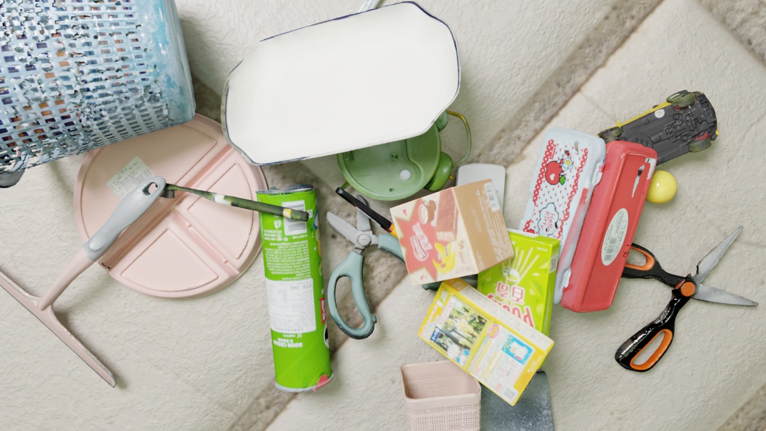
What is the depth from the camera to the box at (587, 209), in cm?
64.5
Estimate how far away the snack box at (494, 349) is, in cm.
63.7
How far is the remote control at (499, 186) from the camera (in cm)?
66.6
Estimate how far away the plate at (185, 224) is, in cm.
64.3
